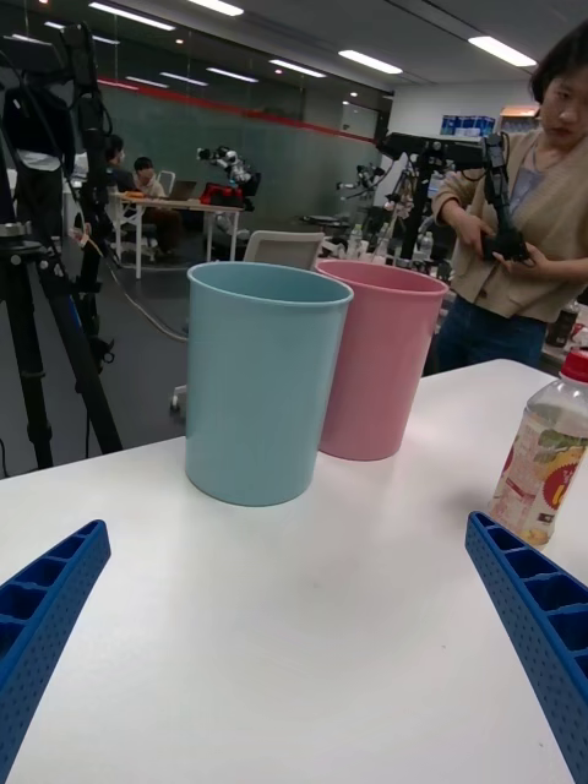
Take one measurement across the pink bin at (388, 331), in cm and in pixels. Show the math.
Real size ≈ 23.2 cm
Edges: (382, 266), (382, 457)
Size in the image = 457 - 266 = 191 px
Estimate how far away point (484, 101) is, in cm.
516.1
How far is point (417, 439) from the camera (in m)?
0.64
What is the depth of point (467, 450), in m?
0.63
